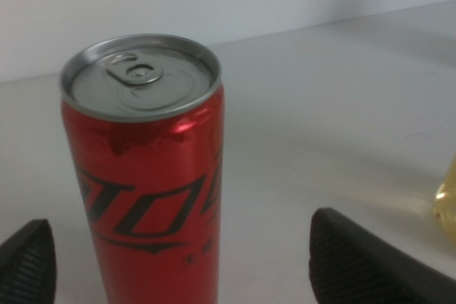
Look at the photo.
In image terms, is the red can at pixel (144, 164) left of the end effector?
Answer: yes
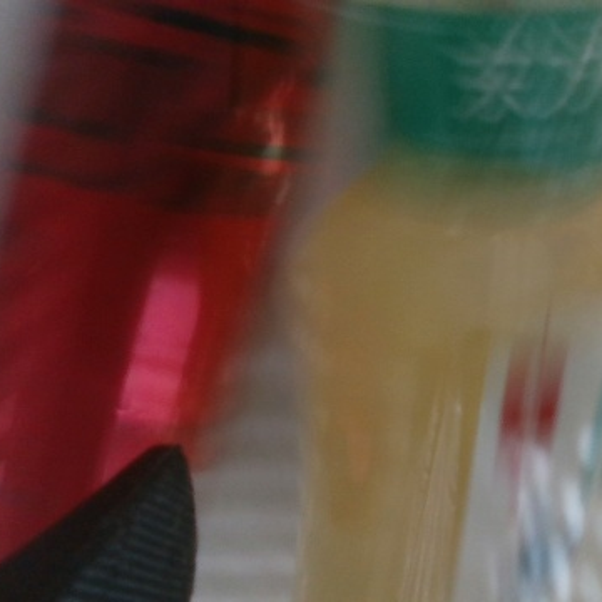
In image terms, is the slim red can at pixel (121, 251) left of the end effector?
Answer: yes
